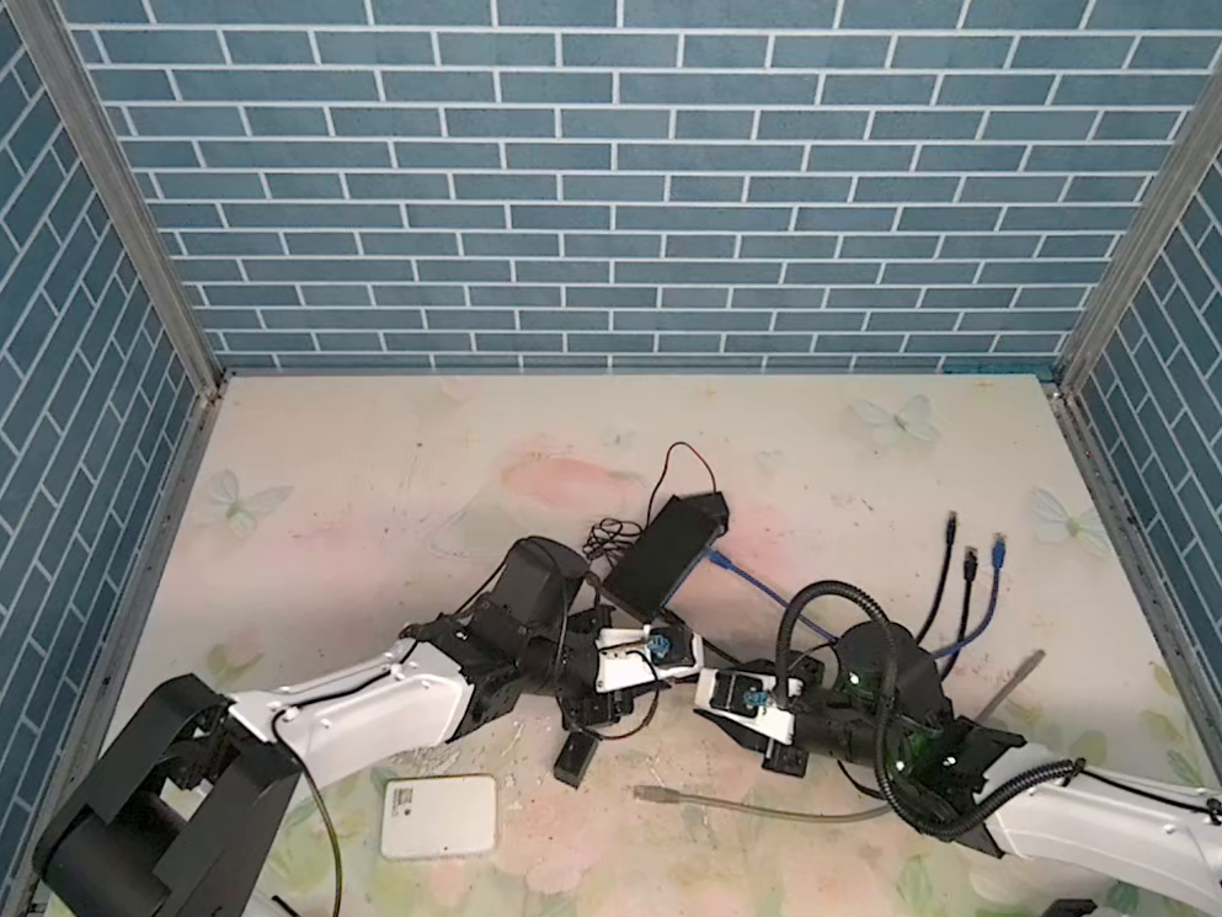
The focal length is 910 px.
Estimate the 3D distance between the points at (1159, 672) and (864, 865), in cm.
40.6
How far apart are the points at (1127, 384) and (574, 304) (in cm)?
72.2
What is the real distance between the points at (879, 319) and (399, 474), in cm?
66.2
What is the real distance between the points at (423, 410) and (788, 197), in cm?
54.0
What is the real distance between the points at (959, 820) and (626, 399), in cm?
71.6
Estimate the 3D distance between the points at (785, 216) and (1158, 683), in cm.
66.1
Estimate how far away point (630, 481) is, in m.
1.126
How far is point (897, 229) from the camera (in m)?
1.103
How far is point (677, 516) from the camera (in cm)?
104.3
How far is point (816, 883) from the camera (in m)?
0.829
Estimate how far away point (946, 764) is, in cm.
66.3
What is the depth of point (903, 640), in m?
0.682
